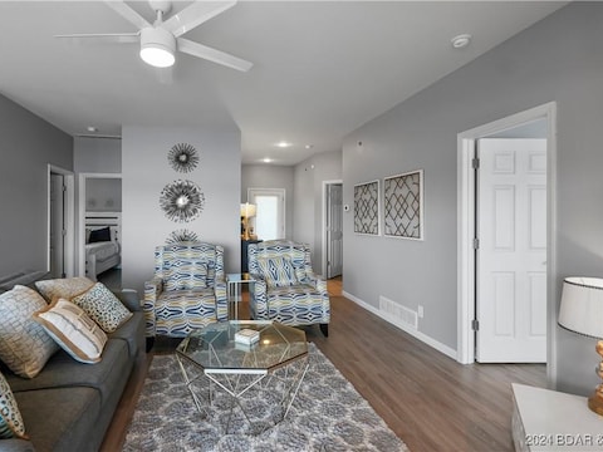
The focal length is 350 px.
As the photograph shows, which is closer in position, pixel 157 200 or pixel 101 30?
pixel 101 30

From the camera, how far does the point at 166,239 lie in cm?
472

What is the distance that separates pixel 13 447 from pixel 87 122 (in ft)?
14.6

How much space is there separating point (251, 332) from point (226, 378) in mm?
525

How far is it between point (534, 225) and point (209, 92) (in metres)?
3.20

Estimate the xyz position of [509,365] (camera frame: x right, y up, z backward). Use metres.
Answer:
(1.73, -1.18, -3.06)

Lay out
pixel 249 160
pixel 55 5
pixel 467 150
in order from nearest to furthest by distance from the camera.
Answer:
pixel 55 5 → pixel 467 150 → pixel 249 160

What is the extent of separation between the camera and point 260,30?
2295 mm

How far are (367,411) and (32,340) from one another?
2.00 meters

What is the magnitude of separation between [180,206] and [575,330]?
433cm

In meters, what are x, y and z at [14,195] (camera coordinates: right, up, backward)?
(-3.18, 0.34, -3.57)

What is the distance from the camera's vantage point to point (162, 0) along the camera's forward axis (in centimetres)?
179

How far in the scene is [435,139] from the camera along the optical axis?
3.40 metres

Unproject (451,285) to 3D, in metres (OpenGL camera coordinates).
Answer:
(1.33, -0.54, -3.22)

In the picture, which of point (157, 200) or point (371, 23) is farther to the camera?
point (157, 200)

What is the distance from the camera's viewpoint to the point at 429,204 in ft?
11.5

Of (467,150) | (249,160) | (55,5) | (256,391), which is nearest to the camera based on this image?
(55,5)

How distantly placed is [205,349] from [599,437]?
1.96m

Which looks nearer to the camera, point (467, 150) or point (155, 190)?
point (467, 150)

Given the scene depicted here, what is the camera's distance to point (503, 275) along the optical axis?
3.09 m

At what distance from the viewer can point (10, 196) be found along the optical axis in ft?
11.5

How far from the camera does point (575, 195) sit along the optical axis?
216cm

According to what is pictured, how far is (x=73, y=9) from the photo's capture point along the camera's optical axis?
6.43ft
